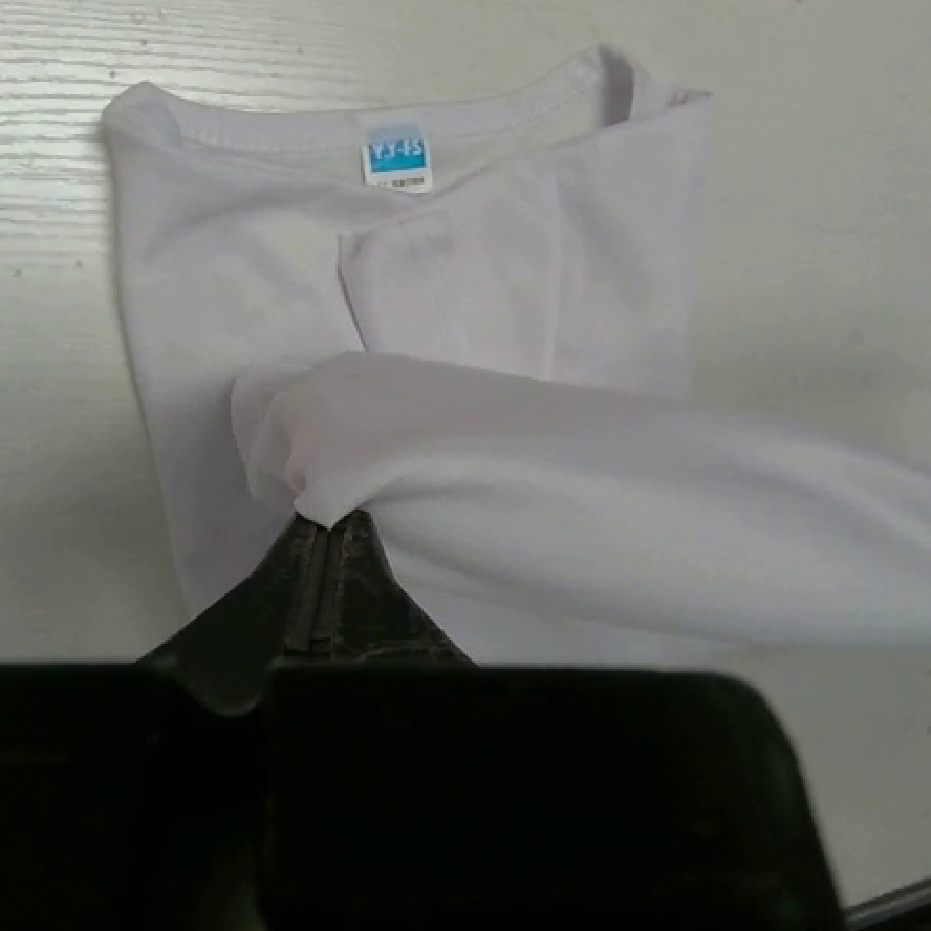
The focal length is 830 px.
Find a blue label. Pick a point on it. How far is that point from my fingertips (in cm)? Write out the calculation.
Where the fingertips would meet: at (333, 528), depth ≈ 14.9 cm
Blue label: at (399, 156), depth ≈ 28.8 cm
Ahead = object depth - fingertip depth = 28.8 - 14.9 = 13.9 cm
Right of the fingertips ≈ 1.8 cm
Down from the fingertips ≈ -11.5 cm
Distance = sqrt(ahead^2 + right^2 + down^2) = sqrt(13.9^2 + 1.8^2 + (-11.5)^2) = 18.1 cm
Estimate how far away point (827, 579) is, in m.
0.190
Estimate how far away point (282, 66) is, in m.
0.271
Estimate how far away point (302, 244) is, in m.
0.284
